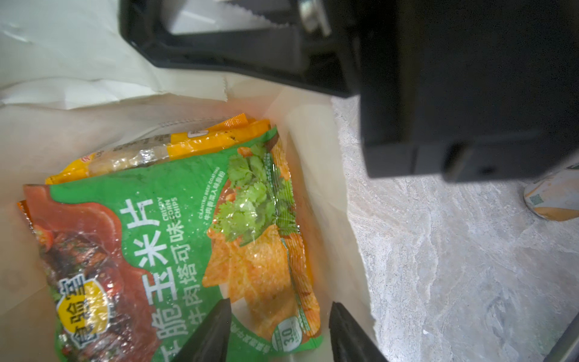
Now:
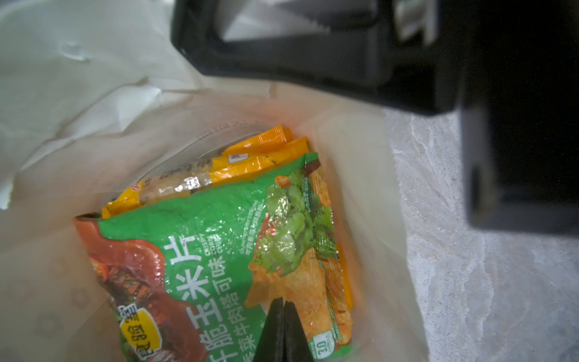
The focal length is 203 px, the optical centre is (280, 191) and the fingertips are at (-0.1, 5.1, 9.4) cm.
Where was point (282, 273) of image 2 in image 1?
[242, 242]
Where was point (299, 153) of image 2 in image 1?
[261, 131]
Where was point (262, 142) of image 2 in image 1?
[225, 125]
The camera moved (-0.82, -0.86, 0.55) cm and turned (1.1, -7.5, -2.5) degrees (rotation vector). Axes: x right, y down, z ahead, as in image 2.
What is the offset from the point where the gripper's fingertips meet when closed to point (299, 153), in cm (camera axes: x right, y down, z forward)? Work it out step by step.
Same point in image 1: (261, 131)
Lens distortion: small, but non-square pixels can throw off triangulation
Depth: about 12.9 cm
Right of the camera = (x - centre x) * depth / focal length = (299 - 280) * 12.9 / 203 = 1.2 cm
Down from the camera = (y - centre y) * depth / focal length = (153 - 191) * 12.9 / 203 = -2.4 cm
From the fingertips = (right, down, depth) - fingertips = (1.2, -2.4, 12.9) - (-0.1, 5.1, 9.4) = (1.3, -7.5, 3.5) cm
Is that point where the fingertips would close? no
